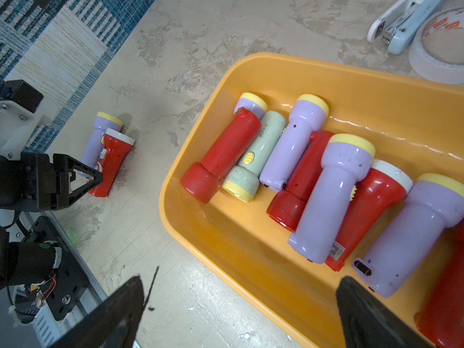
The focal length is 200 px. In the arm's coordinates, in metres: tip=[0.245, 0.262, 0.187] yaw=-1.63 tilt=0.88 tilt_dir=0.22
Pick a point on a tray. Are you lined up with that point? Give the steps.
Tray: at (422, 102)
Where the gripper would land, going straight down: (285, 272)
Offset right in the picture ≈ 0.156 m
Offset up in the picture ≈ 0.157 m
Picture right, in the arm's axes = (cos(yaw), sin(yaw)) = (cos(-1.63), sin(-1.63)) = (-0.059, -0.998)
Picture up, in the arm's axes = (-sin(yaw), cos(yaw)) = (0.998, -0.059)
Move = offset right · picture right + offset up · picture up = 0.156 · (-0.059, -0.998) + 0.157 · (0.998, -0.059) = (0.147, -0.165) m
Target = tip + move = (0.245, 0.262) + (0.147, -0.165) = (0.392, 0.097) m
Distance to move = √(0.147² + (-0.165)²) = 0.221 m
Lined up (within 0.02 m)? 0.221 ≥ 0.02, so no
